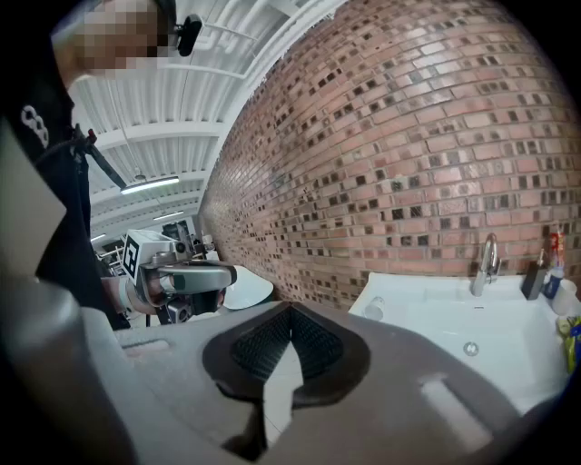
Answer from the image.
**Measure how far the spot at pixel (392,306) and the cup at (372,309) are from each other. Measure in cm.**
8.3 cm

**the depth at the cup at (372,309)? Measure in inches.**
18.5 in

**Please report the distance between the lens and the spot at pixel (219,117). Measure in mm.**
1514 mm

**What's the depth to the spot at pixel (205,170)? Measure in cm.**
290.3 cm

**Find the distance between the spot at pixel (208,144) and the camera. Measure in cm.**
208.8 cm

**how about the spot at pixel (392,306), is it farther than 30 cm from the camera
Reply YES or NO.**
YES

